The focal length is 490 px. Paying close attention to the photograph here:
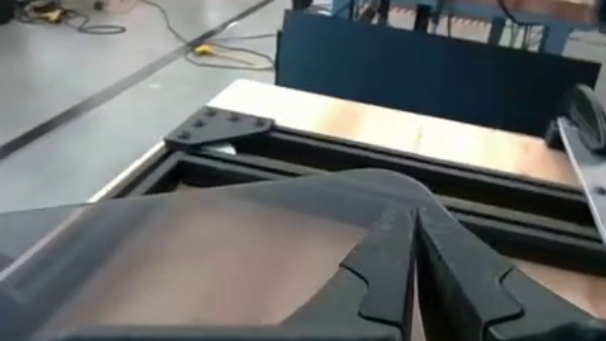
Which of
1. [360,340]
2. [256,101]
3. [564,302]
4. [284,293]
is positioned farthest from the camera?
[256,101]

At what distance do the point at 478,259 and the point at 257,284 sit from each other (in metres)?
0.207

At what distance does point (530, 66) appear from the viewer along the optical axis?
3.483 feet

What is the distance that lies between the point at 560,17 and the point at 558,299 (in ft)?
4.047

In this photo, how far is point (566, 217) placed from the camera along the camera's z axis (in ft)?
1.038

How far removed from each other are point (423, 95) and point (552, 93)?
12.04 inches

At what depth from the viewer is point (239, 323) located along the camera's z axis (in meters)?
0.250

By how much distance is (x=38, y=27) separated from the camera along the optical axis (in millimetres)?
3164

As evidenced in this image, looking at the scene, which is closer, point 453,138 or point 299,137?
point 299,137

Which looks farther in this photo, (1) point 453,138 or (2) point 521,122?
(2) point 521,122

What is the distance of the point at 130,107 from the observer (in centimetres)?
236.7

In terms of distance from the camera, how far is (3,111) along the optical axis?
89.40 inches

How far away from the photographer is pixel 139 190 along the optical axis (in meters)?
0.311

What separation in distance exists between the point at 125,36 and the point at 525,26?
263.6cm

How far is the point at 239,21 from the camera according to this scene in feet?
11.622

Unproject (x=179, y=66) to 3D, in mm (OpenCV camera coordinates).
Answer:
(-672, -579, 2800)

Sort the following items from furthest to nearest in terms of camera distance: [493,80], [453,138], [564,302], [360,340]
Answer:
[493,80]
[453,138]
[564,302]
[360,340]

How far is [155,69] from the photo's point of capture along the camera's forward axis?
9.051 ft

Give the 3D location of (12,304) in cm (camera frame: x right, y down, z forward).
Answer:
(-12.5, 5.8, 23.5)

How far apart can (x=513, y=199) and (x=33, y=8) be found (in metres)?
3.666

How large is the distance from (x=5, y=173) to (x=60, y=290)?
6.151ft

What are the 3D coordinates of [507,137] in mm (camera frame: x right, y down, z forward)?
(189, -30, 428)

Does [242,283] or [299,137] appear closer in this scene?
[242,283]
